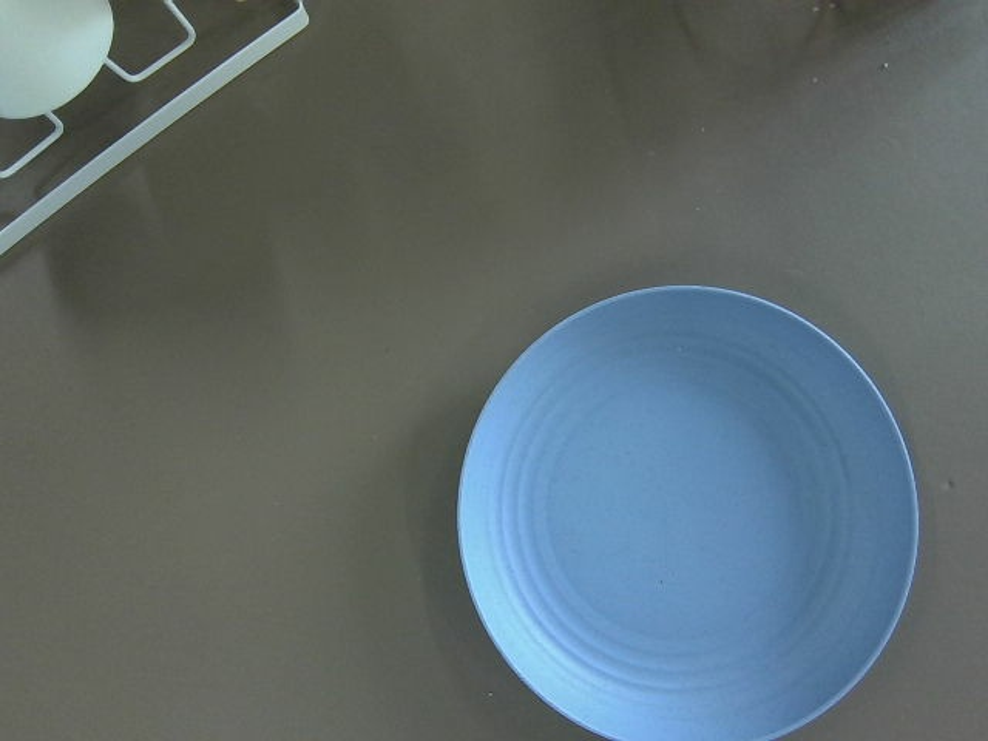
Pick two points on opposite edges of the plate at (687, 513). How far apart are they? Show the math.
Actual span ≈ 22.6 cm
Opposite edges: (459, 514), (917, 514)
Apparent span = 917 − 459 = 458 px
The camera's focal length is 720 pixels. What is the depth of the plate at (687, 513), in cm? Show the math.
Distance from the camera = focal length × actual span ÷ apparent span = 720 × 22.6 ÷ 458 = 35.5 cm
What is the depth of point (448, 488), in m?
0.379
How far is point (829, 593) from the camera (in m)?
0.365
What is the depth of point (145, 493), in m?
0.377
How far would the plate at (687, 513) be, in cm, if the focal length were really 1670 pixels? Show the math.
Distance from the camera = focal length × actual span ÷ apparent span = 1670 × 22.6 ÷ 458 = 82.4 cm
